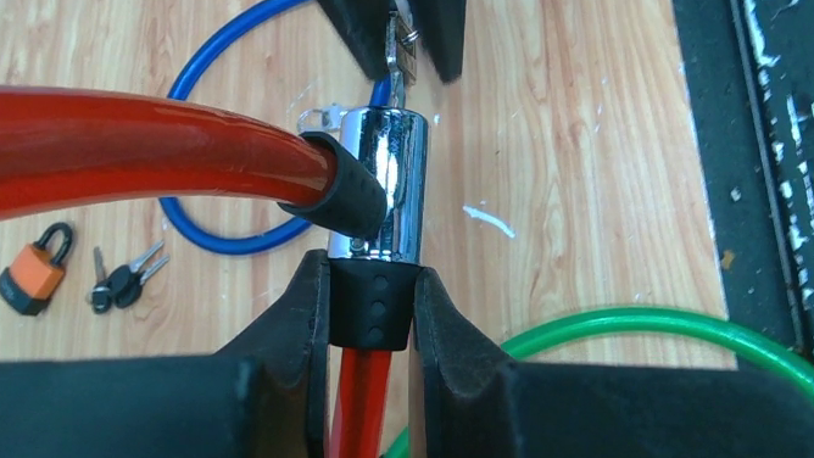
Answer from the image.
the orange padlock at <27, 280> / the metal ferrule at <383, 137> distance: 15.8 in.
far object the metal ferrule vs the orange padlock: The orange padlock.
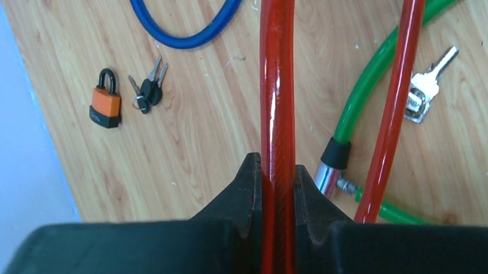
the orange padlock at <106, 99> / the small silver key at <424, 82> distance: 14.6 in.
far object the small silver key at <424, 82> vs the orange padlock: The orange padlock.
